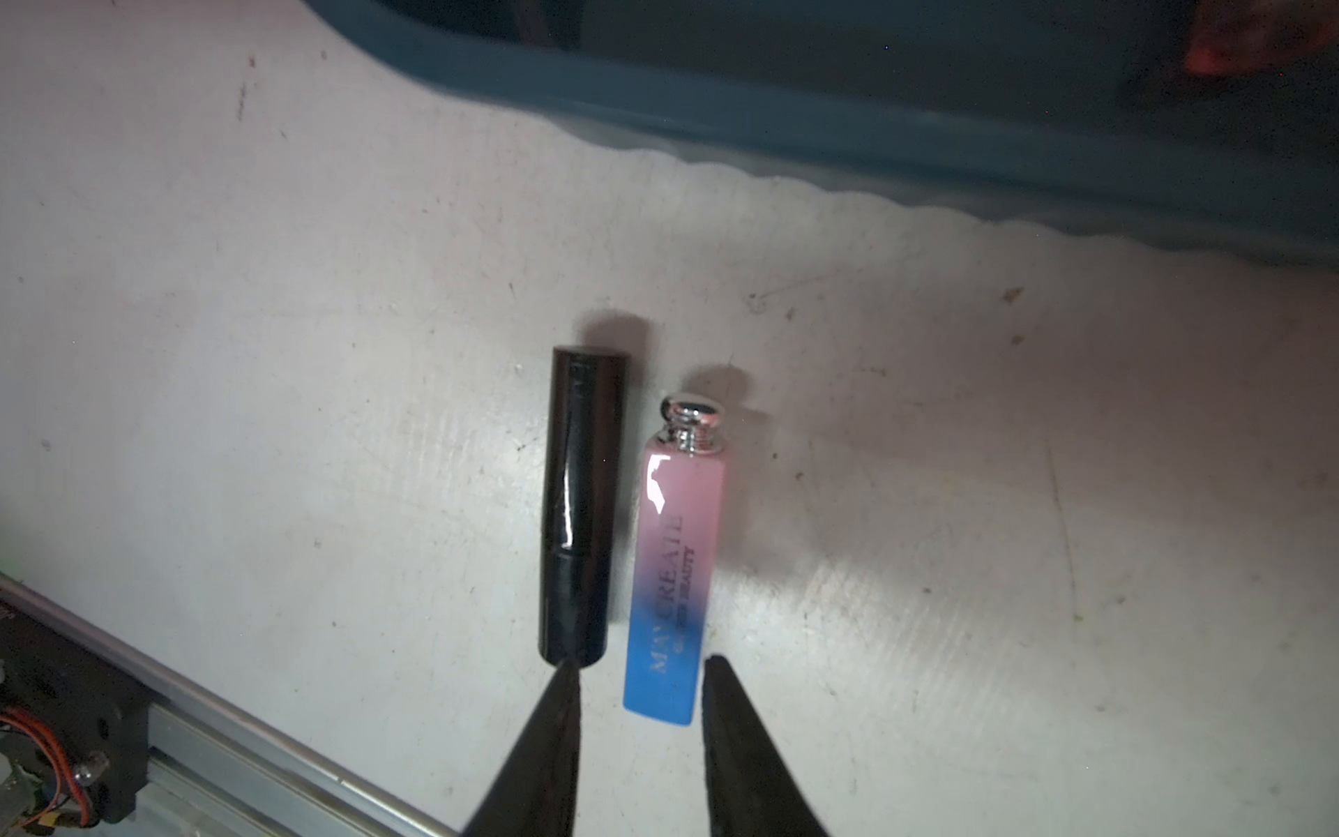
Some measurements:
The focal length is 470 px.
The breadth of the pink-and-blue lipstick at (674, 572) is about 20 millimeters.
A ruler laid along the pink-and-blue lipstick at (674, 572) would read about 81 millimeters.
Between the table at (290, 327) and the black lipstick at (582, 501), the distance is 117 millimeters.
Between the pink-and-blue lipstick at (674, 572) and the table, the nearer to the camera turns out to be the pink-and-blue lipstick.
